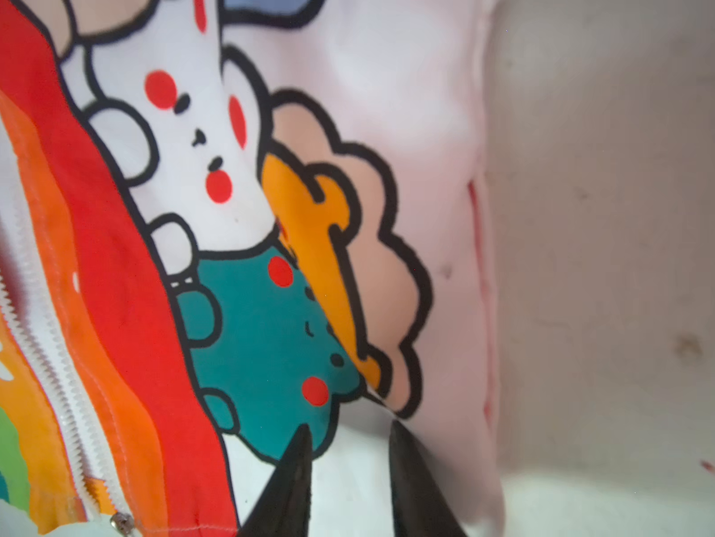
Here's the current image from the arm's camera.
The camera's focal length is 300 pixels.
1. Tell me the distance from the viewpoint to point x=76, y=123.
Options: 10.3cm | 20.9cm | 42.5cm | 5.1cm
10.3cm
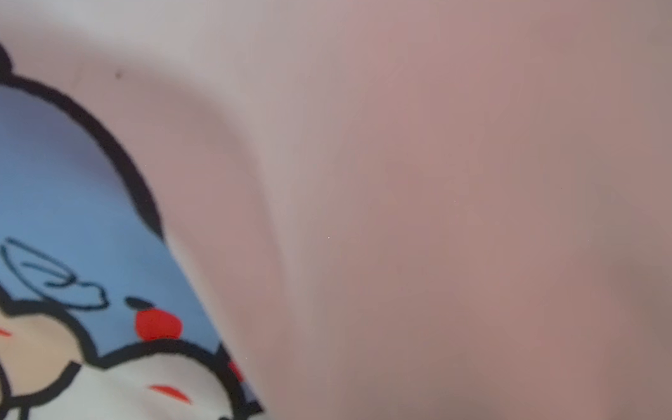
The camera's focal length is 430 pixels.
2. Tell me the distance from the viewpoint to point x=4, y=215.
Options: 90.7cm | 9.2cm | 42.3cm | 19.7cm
9.2cm
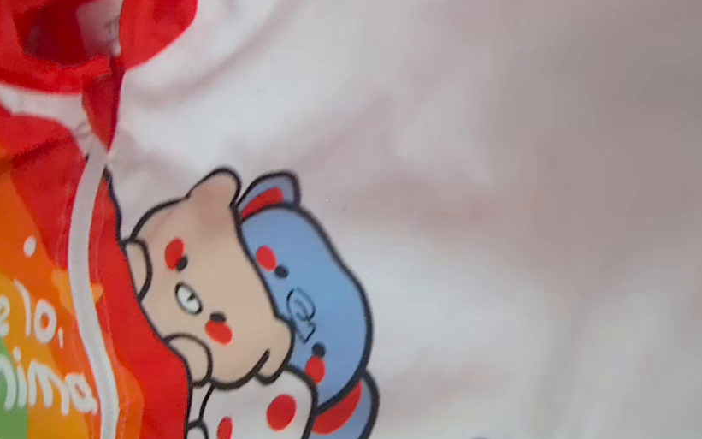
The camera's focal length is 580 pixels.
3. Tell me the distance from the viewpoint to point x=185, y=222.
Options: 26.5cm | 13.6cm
26.5cm
